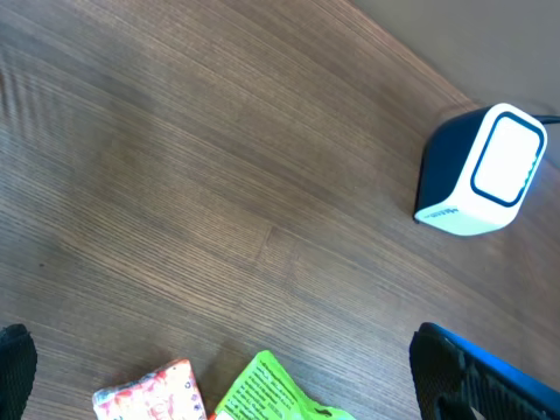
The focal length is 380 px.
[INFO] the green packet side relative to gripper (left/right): right
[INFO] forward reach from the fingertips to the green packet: 0.141 m
